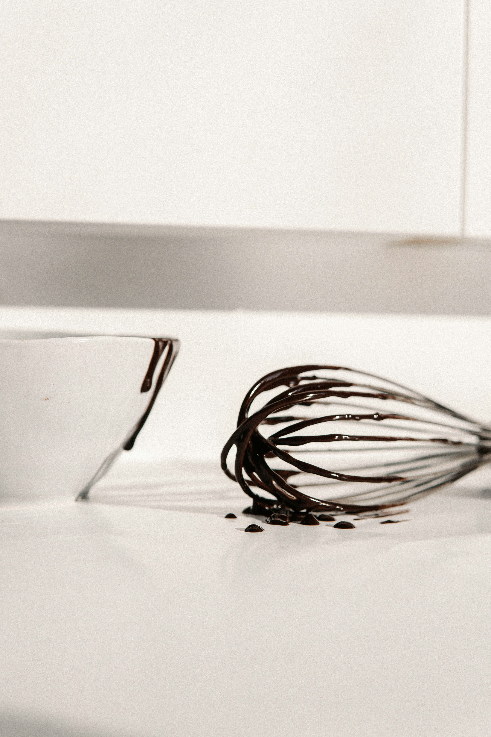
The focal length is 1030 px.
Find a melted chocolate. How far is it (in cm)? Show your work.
Pixel: (149, 379)
Opposite edges: (129, 449), (168, 337)
Apparent size = √((168 - 129)² + (449 - 337)²) = 119 px
True size ≈ 5.2 cm
Distance from the camera = focal length · true size / apparent size = 1030 · 5.2 / 119 = 45.0 cm
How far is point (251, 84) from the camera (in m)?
0.50
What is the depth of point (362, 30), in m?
0.50
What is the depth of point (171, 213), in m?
0.50
